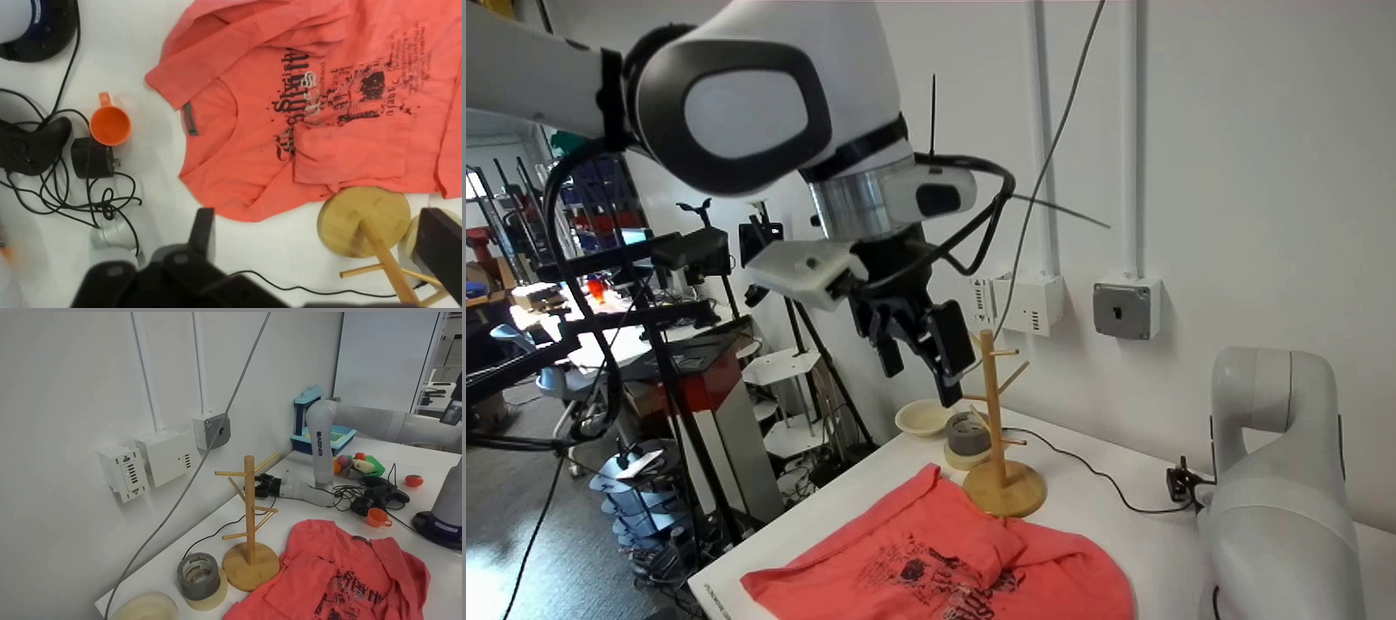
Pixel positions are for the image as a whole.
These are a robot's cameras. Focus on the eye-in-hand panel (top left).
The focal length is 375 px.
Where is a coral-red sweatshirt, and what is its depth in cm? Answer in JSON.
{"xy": [266, 144], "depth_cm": 60.2}
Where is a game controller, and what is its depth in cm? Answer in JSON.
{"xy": [9, 137], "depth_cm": 53.8}
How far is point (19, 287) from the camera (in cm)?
33.1
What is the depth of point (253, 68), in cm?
55.0
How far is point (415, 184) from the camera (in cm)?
64.2
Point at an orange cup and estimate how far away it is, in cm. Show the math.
Location: (110, 124)
Endpoints: (96, 109), (124, 141)
Size in the image = sqrt((124 - 96)^2 + (141 - 109)^2) = 43 px
Real size ≈ 6.0 cm
Distance = focal length * real size / size in the image = 375 * 6.0 / 43 = 52.3 cm
